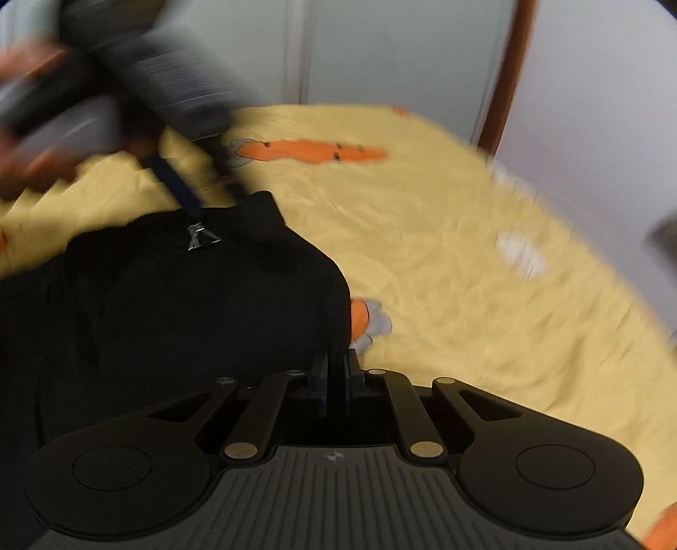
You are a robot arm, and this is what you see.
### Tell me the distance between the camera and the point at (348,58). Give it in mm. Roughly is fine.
approximately 692 millimetres

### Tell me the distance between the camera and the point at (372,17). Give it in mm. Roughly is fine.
approximately 621 millimetres

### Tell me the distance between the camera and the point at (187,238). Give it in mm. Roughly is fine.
approximately 215 millimetres

